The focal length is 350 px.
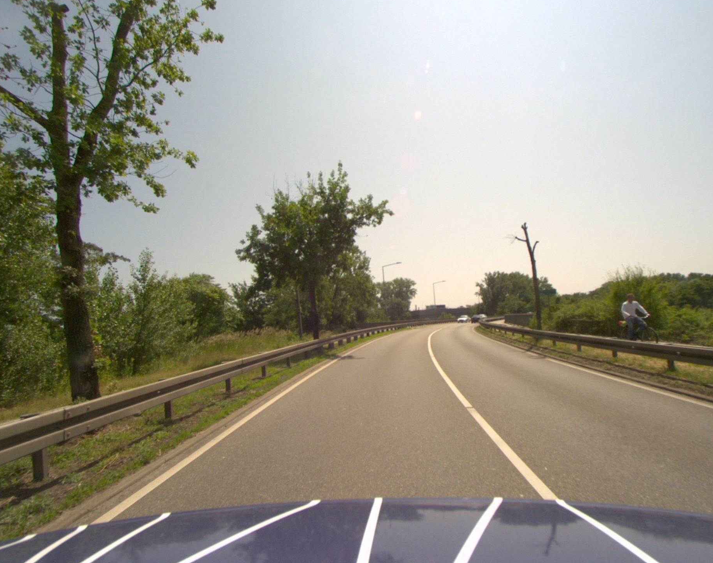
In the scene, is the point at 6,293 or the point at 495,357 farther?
the point at 495,357

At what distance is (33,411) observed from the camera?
772 cm

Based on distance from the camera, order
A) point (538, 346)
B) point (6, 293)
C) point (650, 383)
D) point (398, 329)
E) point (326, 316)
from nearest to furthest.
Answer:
point (650, 383) < point (6, 293) < point (538, 346) < point (326, 316) < point (398, 329)

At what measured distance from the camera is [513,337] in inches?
707

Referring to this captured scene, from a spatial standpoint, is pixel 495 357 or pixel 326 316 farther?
pixel 326 316

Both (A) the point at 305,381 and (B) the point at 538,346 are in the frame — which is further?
(B) the point at 538,346

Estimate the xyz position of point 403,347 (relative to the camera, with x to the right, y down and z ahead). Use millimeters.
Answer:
(2540, 3498, 18292)

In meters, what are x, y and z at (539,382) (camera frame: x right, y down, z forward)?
(4.42, 2.41, 8.02)

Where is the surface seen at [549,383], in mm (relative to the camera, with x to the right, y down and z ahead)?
(4532, 2360, 7787)

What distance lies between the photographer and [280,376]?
9.87 meters

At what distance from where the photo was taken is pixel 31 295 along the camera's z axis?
9.13m

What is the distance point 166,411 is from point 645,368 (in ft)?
33.5

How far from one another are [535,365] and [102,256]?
2169cm

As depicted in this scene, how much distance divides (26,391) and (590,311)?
2139cm

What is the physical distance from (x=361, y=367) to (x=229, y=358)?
25.4ft

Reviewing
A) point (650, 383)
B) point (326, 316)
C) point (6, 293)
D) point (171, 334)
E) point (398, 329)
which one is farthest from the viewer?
point (398, 329)

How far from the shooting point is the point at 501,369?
395 inches

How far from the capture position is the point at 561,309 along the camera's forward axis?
2157 centimetres

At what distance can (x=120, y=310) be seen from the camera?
12561 millimetres

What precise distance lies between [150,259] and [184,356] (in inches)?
252

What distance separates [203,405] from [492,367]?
8145 mm

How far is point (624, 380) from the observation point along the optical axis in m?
7.28

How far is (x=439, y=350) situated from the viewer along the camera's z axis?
52.4ft
